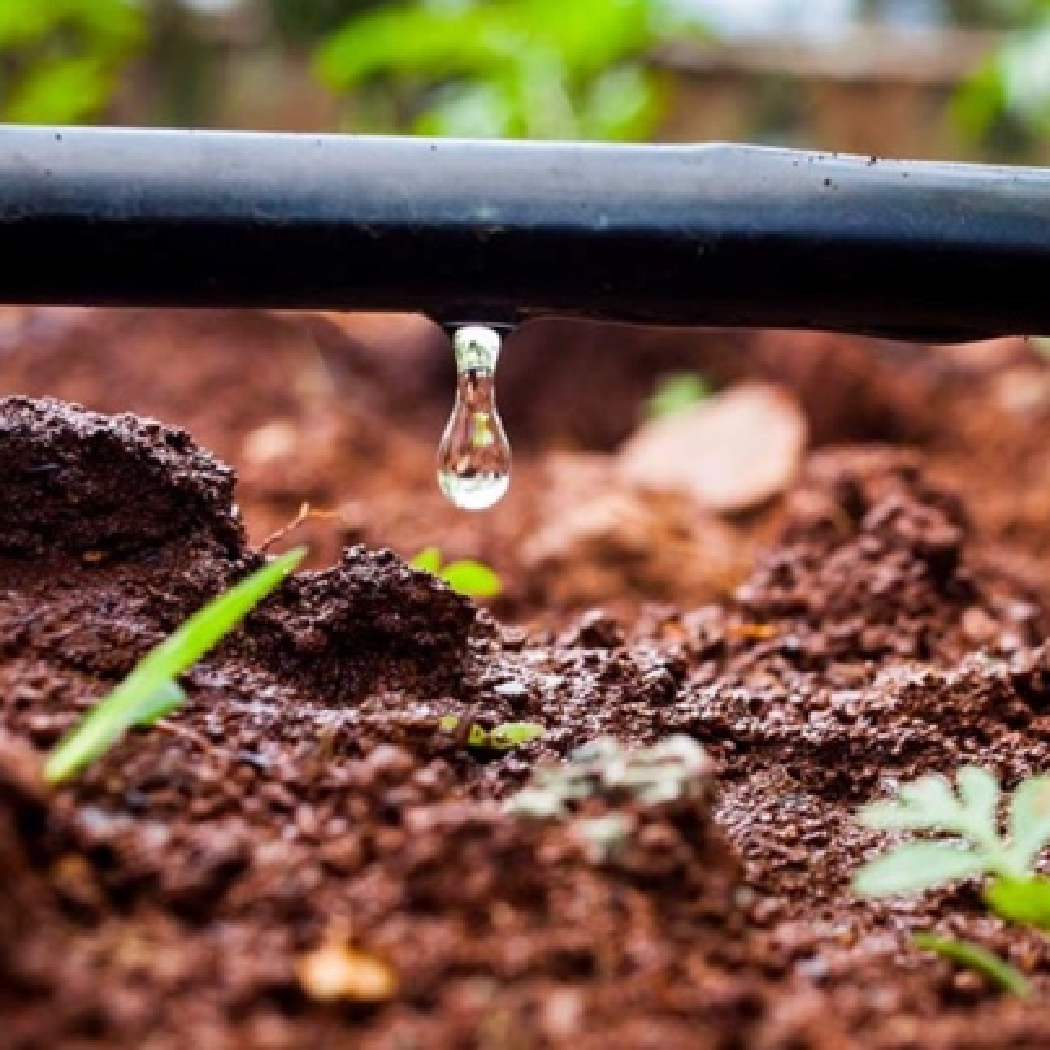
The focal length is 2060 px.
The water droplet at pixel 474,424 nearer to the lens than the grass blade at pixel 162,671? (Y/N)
N.
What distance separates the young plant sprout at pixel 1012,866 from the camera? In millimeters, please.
152mm.
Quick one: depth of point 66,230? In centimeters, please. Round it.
17cm.
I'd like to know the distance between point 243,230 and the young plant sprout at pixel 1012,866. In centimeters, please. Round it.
8cm.
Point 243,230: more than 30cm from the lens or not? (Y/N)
N.
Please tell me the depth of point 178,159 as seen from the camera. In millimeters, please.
176mm.
